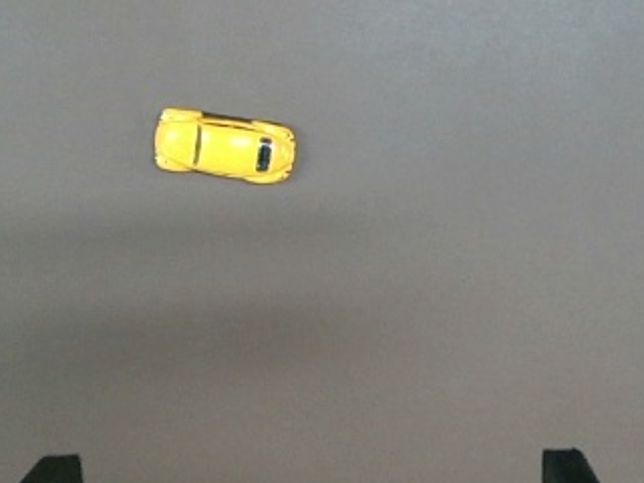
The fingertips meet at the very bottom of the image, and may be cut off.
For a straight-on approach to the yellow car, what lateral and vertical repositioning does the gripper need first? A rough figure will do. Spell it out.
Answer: Four inches left / two inches up.
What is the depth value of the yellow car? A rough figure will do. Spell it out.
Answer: Twenty-two inches.
